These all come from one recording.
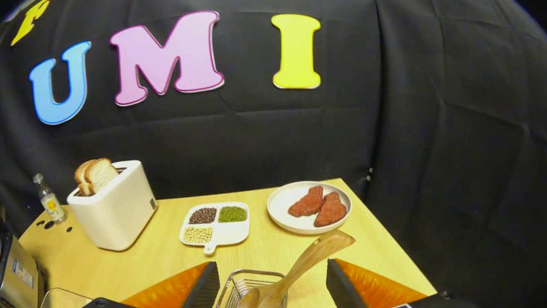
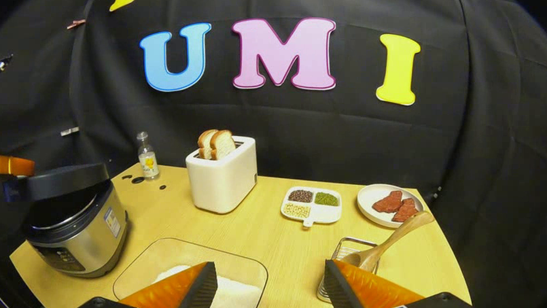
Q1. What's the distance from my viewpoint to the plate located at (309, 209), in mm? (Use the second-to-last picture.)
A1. About 472 millimeters

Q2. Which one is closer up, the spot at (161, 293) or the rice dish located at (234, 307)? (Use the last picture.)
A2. The spot at (161, 293)

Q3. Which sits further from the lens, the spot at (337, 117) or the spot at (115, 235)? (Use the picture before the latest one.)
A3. The spot at (337, 117)

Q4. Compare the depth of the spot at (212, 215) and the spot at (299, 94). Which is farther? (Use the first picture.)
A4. The spot at (299, 94)

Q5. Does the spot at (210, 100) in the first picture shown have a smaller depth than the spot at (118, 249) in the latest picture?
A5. No

